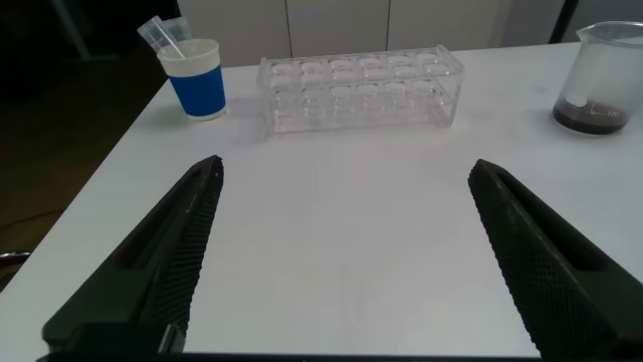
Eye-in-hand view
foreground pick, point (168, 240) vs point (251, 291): point (168, 240)
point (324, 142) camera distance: 39.9 cm
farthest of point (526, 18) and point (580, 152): point (526, 18)
